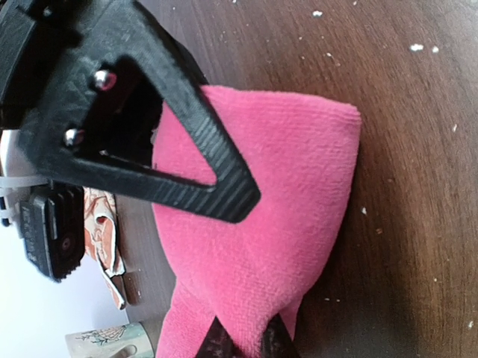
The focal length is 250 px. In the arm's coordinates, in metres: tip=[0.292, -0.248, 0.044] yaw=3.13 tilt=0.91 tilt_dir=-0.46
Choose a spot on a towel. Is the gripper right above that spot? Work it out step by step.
Towel: pixel (246, 271)
Spot straight below the gripper: (300, 290)
Error right in the image ≈ 0.011 m, after correcting for the viewing angle (in raw pixels, the point is left of the landing spot)
Error up in the image ≈ 0.027 m
Image right, in the arm's axes = (cos(yaw), sin(yaw)) = (cos(3.13), sin(3.13)) = (-1.000, 0.012)
Image up, in the arm's axes = (-sin(yaw), cos(yaw)) = (-0.012, -1.000)
Move = error right * image right + error up * image up = 0.011 * (-1.000, 0.012) + 0.027 * (-0.012, -1.000) = (-0.011, -0.027) m
New position = tip + move = (0.292, -0.248) + (-0.011, -0.027) = (0.281, -0.275) m
Length of the move = sqrt((-0.011)^2 + (-0.027)^2) = 0.029 m
Lined up (within 0.02 m)? 0.029 >= 0.02, so no
